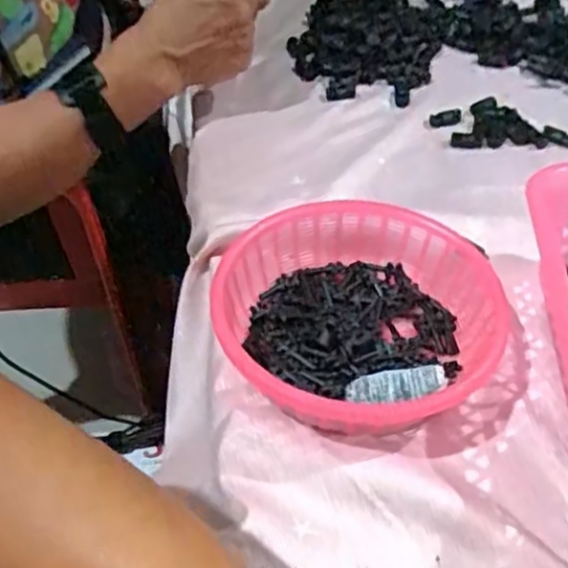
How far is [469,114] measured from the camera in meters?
0.632

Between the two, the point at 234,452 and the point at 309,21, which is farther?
the point at 309,21

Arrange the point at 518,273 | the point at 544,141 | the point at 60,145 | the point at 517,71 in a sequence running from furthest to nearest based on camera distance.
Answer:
the point at 517,71 > the point at 544,141 > the point at 60,145 > the point at 518,273

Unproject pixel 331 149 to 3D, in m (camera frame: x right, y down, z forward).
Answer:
(0.040, -0.112, 0.597)

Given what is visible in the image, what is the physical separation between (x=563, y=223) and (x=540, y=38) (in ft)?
1.096

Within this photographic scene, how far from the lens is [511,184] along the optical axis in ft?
1.852

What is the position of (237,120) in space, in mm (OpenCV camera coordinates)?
(-41, -143, 630)

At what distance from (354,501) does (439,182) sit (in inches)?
11.67

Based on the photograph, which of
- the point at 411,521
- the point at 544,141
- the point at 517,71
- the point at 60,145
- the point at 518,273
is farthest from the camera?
the point at 517,71

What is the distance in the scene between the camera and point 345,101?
648 mm

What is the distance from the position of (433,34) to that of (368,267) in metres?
0.352

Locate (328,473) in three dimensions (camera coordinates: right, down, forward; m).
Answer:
(0.024, 0.103, 0.367)

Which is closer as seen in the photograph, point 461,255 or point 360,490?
point 360,490

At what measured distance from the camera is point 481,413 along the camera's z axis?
40.9cm

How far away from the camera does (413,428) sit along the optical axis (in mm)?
400

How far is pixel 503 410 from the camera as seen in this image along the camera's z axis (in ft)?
1.345

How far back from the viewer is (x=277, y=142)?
606 mm

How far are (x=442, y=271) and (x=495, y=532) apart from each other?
0.611 feet

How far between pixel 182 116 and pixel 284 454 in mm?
402

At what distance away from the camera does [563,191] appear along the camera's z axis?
1.515ft

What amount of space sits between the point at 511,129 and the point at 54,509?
512mm

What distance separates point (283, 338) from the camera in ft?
1.421

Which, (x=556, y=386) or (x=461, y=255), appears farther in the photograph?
(x=461, y=255)
